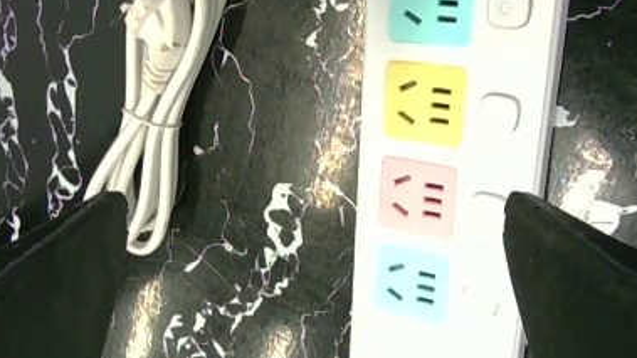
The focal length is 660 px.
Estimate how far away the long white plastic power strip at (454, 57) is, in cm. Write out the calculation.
Actual size ≈ 7.8 cm
Edges: (366, 48), (558, 68)
Size in pixels = √((558 - 366)² + (68 - 48)²) = 193 px
Distance from the camera = focal length · actual size / size in pixels = 660 · 7.8 / 193 = 26.7 cm
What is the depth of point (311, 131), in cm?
33.5
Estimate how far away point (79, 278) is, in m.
0.120
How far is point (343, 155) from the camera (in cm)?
33.1
